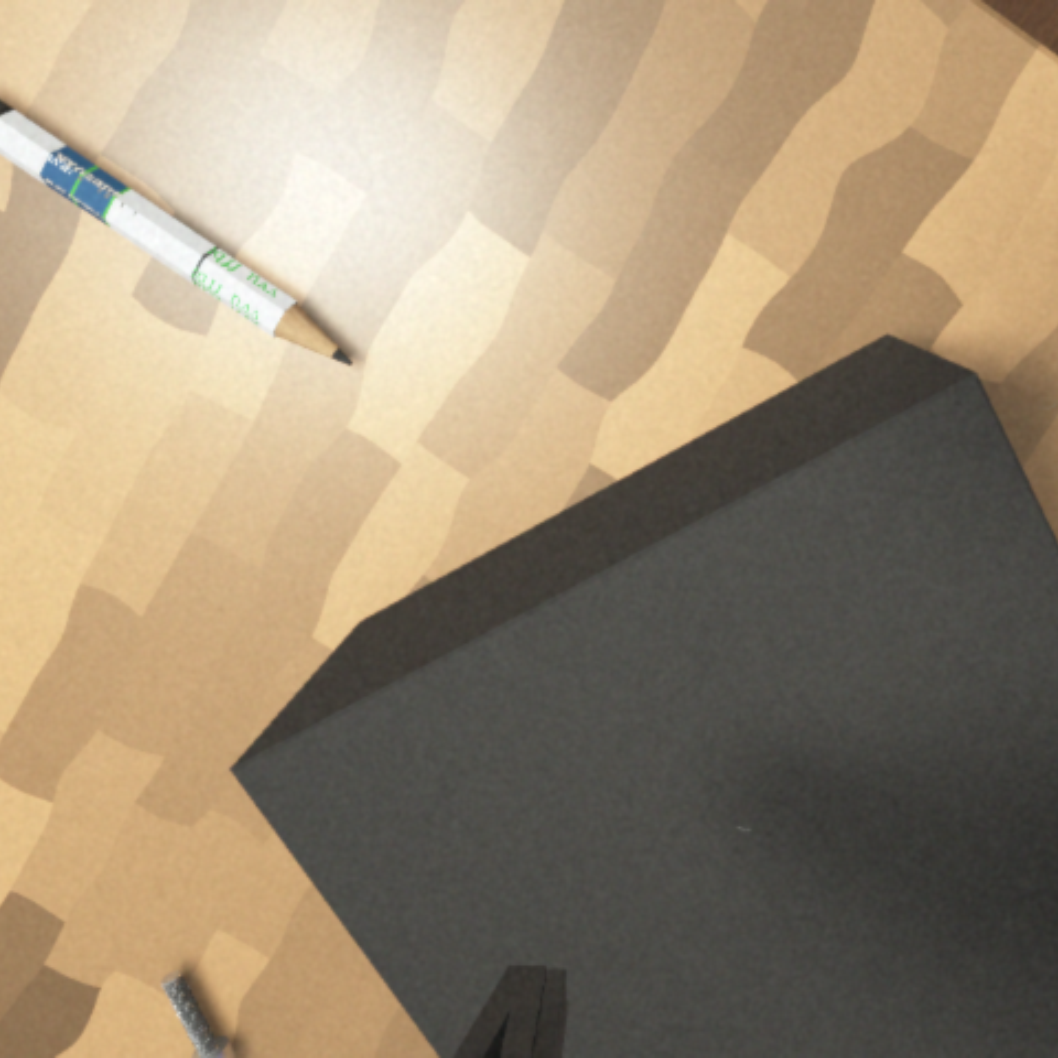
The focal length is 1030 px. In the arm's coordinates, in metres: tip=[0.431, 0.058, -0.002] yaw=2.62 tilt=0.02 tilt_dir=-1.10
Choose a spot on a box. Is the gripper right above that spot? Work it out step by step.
Box: at (761, 757)
Spot straight below the gripper: (774, 725)
Gap right in the picture ≈ -0.002 m
Gap up in the picture ≈ -0.007 m
Picture right, in the arm's axes = (cos(yaw), sin(yaw)) = (cos(2.62), sin(2.62)) = (-0.867, 0.498)
Picture up, in the arm's axes = (-sin(yaw), cos(yaw)) = (-0.498, -0.867)
Move = gap right × picture right + gap up × picture up = -0.002 × (-0.867, 0.498) + (-0.007) × (-0.498, -0.867) = (0.005, 0.005) m
Target = tip + move = (0.431, 0.058) + (0.005, 0.005) = (0.436, 0.063) m
Distance to move = √(0.005² + 0.005²) = 0.007 m
Lined up (within 0.02 m)? 0.007 < 0.02, so yes
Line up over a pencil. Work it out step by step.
Pencil: at (137, 219)
Spot straight below the gripper: (774, 725)
Gap right in the picture ≈ -0.145 m
Gap up in the picture ≈ 0.090 m
Picture right, in the arm's axes = (cos(yaw), sin(yaw)) = (cos(2.62), sin(2.62)) = (-0.867, 0.498)
Picture up, in the arm's axes = (-sin(yaw), cos(yaw)) = (-0.498, -0.867)
Move = gap right × picture right + gap up × picture up = -0.145 × (-0.867, 0.498) + 0.090 × (-0.498, -0.867) = (0.081, -0.150) m
Target = tip + move = (0.431, 0.058) + (0.081, -0.150) = (0.512, -0.092) m
Distance to move = √(0.081² + (-0.150)²) = 0.170 m
Lined up before the move (within 0.02 m)? 0.170 ≥ 0.02, so no
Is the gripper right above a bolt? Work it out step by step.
Bolt: at (195, 1019)
Spot straight below the gripper: (774, 725)
Gap right in the picture ≈ -0.158 m
Gap up in the picture ≈ -0.135 m
Picture right, in the arm's axes = (cos(yaw), sin(yaw)) = (cos(2.62), sin(2.62)) = (-0.867, 0.498)
Picture up, in the arm's axes = (-sin(yaw), cos(yaw)) = (-0.498, -0.867)
Move = gap right × picture right + gap up × picture up = -0.158 × (-0.867, 0.498) + (-0.135) × (-0.498, -0.867) = (0.204, 0.038) m
Target = tip + move = (0.431, 0.058) + (0.204, 0.038) = (0.635, 0.096) m
Distance to move = √(0.204² + 0.038²) = 0.208 m
Lined up (within 0.02 m)? 0.208 ≥ 0.02, so no
